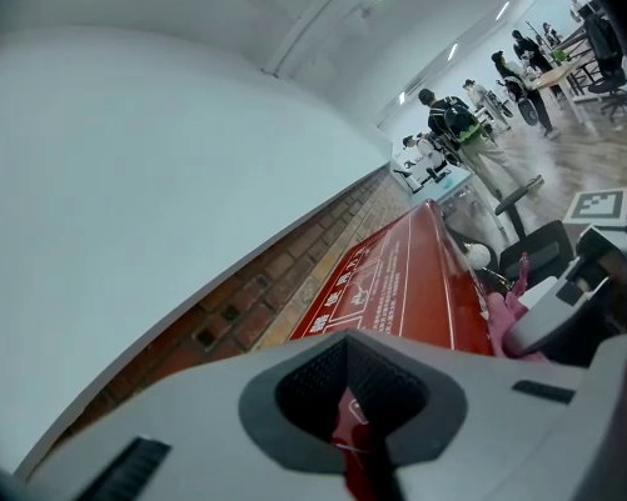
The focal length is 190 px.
Relative to the camera, is point 452,306 nearer than point 416,169?
Answer: Yes.
Relative to the camera, is point 413,121 nearer than point 424,351?
Answer: No.
Relative to the camera, is point 303,352 nearer than point 357,90?
Answer: Yes.
How far do you reckon point 413,121 is from point 357,90 (mm)? Digits only.
Answer: 1612
